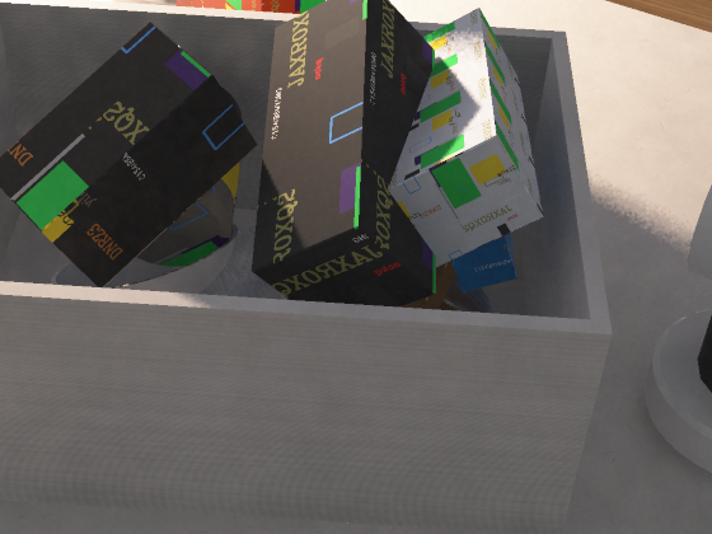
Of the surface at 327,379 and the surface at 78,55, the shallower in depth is the surface at 327,379.
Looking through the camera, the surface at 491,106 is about 71.2 cm away.
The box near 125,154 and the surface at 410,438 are 22.4 cm apart.
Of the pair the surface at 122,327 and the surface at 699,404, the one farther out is the surface at 699,404.
